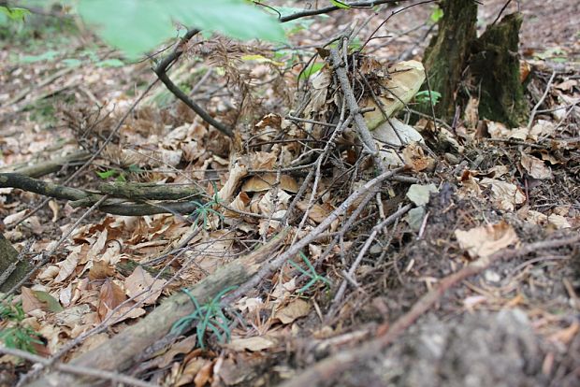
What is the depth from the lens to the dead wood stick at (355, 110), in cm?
78.3
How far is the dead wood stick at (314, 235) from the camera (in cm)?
67.7
